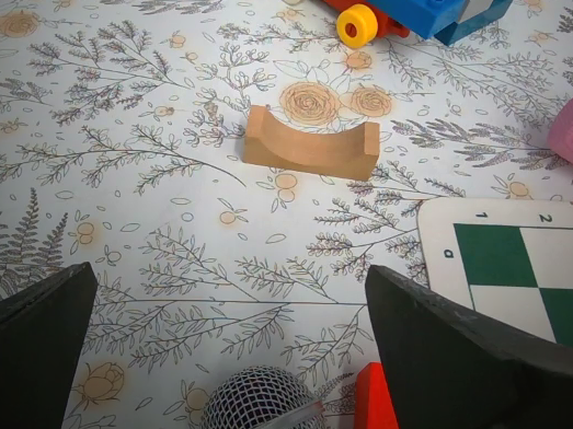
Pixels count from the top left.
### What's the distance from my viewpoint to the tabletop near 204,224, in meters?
0.257 meters.

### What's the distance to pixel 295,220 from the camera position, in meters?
0.266 meters.

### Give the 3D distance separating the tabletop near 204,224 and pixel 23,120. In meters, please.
0.139 meters.

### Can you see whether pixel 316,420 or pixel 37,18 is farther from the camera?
Pixel 37,18.

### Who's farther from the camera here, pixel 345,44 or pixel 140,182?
Pixel 345,44.

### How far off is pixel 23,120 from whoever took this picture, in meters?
0.280 meters.

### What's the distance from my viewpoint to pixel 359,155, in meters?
0.268 meters.

